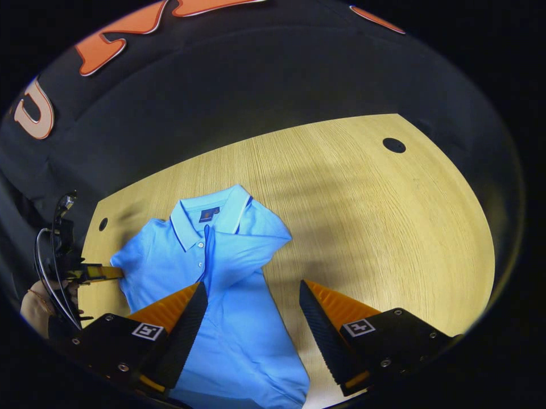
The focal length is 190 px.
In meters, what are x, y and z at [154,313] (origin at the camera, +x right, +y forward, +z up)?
(-0.069, 0.074, -0.076)

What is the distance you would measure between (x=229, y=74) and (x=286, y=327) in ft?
1.496

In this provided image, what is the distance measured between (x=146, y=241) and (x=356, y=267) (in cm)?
38.9

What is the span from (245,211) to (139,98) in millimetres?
328

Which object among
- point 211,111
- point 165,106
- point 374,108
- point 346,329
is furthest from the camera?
point 374,108

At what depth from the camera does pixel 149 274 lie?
0.264 meters

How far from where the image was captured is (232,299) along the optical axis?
0.714 ft

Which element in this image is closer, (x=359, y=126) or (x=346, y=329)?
(x=346, y=329)

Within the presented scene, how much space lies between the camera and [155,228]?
12.42 inches

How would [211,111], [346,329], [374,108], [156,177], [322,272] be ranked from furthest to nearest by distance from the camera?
[156,177] > [374,108] > [211,111] > [322,272] > [346,329]

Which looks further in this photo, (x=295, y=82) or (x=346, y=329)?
(x=295, y=82)

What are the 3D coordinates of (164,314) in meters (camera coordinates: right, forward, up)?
(-0.063, 0.076, -0.076)

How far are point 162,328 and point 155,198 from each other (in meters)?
0.425

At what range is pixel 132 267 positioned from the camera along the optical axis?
27.7cm

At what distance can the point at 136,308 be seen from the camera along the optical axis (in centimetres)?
21.7

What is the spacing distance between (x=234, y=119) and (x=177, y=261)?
35.3 cm

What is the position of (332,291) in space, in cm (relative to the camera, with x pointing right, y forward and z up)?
(4.8, 12.0, -7.4)

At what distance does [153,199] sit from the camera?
395mm

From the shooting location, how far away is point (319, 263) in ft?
0.752

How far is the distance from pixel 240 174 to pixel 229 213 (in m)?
0.112

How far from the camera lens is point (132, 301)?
227mm

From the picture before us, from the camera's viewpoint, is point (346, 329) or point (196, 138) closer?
point (346, 329)

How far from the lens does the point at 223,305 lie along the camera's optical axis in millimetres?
212
